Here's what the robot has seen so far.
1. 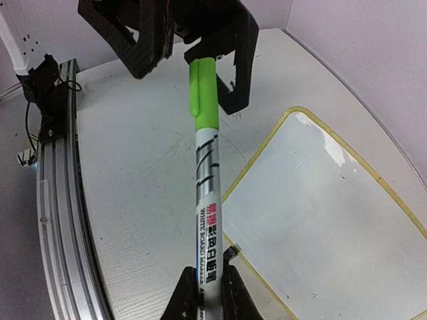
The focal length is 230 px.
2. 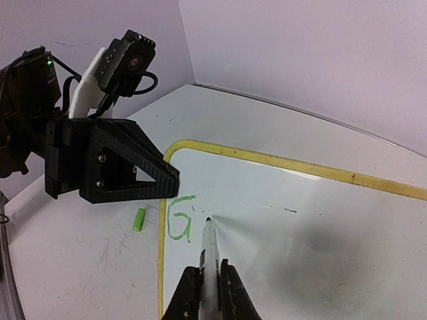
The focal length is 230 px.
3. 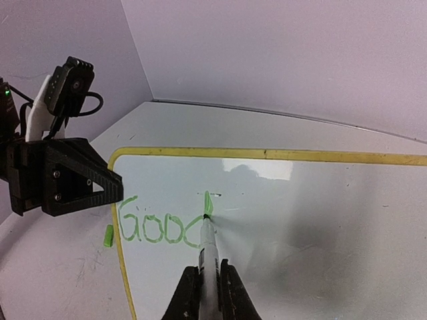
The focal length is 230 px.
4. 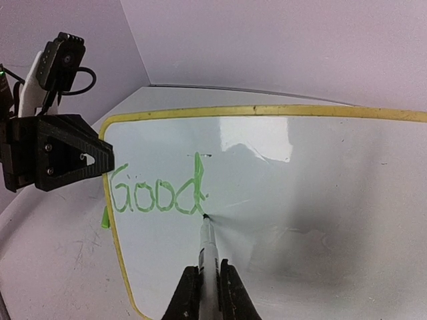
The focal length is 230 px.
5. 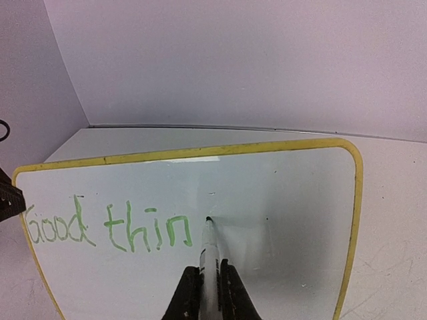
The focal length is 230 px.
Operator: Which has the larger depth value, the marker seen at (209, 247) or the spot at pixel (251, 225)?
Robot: The spot at pixel (251, 225)
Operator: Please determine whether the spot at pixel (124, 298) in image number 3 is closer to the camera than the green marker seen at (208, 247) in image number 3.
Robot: No
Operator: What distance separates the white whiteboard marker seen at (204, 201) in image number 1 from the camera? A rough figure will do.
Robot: About 9 centimetres
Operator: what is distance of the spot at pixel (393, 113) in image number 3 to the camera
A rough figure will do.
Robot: About 40 centimetres
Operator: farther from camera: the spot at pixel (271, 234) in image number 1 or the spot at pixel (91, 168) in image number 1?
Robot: The spot at pixel (91, 168) in image number 1
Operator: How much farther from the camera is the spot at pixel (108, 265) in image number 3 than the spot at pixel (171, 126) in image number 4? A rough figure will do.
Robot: 17 centimetres
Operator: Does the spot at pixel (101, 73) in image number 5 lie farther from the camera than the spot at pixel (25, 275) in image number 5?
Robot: Yes
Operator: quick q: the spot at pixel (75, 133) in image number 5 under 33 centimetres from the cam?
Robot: No
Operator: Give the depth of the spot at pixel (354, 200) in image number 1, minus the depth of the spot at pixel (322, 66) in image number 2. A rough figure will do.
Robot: -27 centimetres
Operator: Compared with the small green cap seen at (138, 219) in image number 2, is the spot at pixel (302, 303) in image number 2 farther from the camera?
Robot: No
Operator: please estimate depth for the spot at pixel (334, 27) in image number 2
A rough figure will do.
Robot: About 39 centimetres
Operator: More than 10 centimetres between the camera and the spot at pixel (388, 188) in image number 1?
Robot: Yes
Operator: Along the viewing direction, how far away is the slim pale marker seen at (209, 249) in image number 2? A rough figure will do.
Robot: About 11 centimetres
